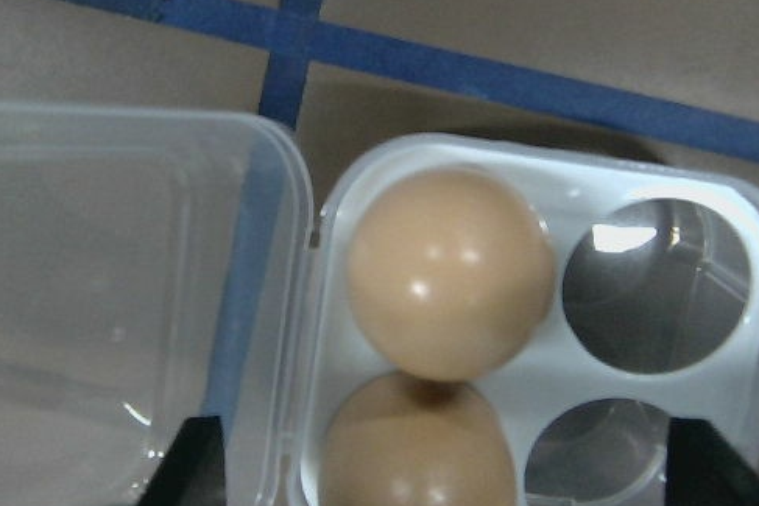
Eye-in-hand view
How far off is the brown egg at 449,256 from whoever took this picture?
12.6 cm
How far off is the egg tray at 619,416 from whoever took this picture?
18.3 cm
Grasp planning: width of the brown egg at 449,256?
3.9 cm
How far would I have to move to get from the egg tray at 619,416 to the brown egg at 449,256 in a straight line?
8.8 cm
